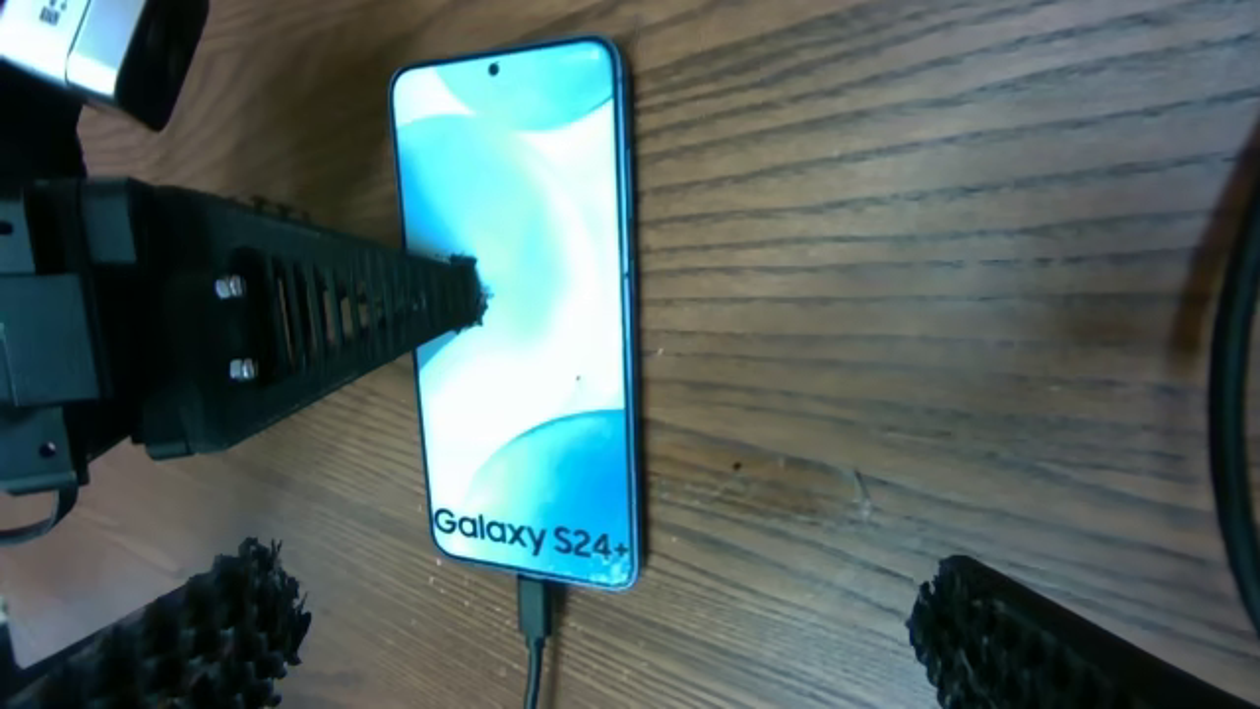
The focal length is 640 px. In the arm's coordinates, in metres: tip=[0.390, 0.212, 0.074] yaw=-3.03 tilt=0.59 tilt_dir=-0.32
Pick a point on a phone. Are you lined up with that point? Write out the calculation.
Phone: pixel (508, 115)
Going straight down, the gripper lands at: (795, 434)
Offset right in the image ≈ -0.084 m
Offset up in the image ≈ 0.084 m
Image right, in the arm's axes = (cos(yaw), sin(yaw)) = (cos(-3.03), sin(-3.03)) = (-0.994, -0.111)
Image up, in the arm's axes = (-sin(yaw), cos(yaw)) = (0.111, -0.994)
Move = offset right × image right + offset up × image up = -0.084 × (-0.994, -0.111) + 0.084 × (0.111, -0.994) = (0.093, -0.074) m
Target = tip + move = (0.390, 0.212) + (0.093, -0.074) = (0.483, 0.138) m
Distance to move = √(0.093² + (-0.074)²) = 0.119 m
Lined up (within 0.02 m)? 0.119 ≥ 0.02, so no
